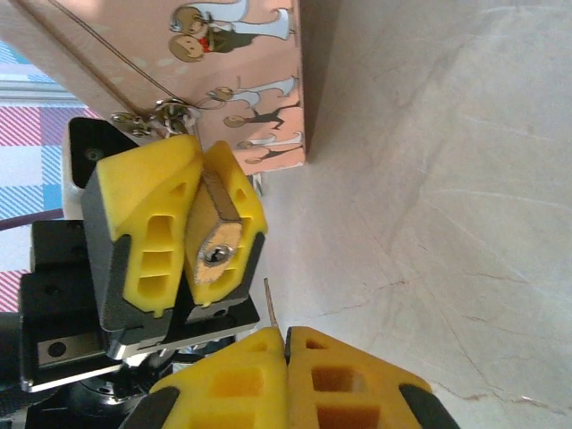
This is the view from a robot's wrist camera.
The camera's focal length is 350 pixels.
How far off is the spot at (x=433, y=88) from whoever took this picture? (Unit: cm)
14.1 centimeters
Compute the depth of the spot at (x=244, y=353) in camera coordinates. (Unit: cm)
7.6 centimeters
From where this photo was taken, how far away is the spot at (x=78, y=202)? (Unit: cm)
18.0 centimeters
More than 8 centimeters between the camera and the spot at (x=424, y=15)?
yes
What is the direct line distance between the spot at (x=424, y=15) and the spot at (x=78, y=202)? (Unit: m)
0.184 meters
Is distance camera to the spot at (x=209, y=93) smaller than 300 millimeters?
yes
